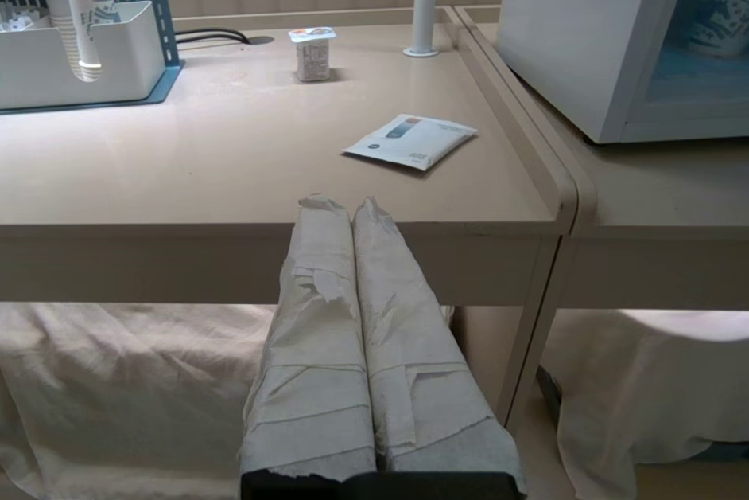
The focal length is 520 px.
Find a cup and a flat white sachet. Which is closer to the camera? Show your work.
Cup: pixel (313, 53), depth ~ 71.5 cm
Flat white sachet: pixel (410, 141), depth ~ 54.7 cm
Compare the depths: 54.7 < 71.5
Closer: flat white sachet
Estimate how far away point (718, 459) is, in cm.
75.9
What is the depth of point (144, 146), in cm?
59.1
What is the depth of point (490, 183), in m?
0.48
